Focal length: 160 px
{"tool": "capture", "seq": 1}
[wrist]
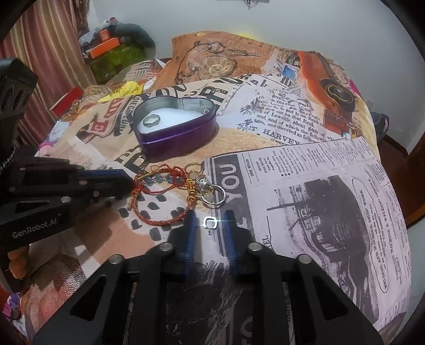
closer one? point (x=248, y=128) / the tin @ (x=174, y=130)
The tin @ (x=174, y=130).

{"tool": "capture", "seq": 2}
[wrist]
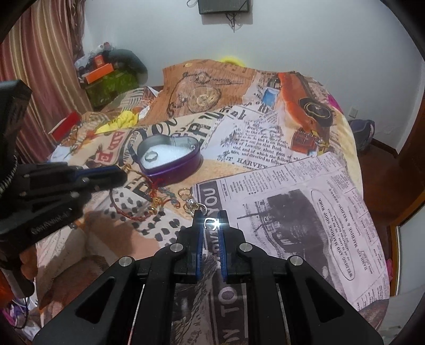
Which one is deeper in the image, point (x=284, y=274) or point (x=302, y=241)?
Point (x=302, y=241).

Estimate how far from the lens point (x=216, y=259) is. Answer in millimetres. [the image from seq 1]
103 mm.

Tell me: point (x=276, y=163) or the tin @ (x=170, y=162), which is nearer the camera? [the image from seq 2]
The tin @ (x=170, y=162).

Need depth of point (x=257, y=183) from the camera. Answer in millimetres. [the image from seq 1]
143 mm.

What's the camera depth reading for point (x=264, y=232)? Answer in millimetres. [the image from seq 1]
114 mm.

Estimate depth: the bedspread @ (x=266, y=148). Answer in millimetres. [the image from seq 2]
267 mm.

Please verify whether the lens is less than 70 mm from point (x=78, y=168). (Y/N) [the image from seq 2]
N.

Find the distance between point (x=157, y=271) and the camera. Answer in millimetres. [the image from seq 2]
62 mm.

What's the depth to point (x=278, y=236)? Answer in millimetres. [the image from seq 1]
111 mm.

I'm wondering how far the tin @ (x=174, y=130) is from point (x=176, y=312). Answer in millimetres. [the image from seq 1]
148 mm.

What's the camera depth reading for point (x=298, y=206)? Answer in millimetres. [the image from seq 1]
125 mm.

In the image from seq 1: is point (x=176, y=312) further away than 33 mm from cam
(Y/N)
Y.

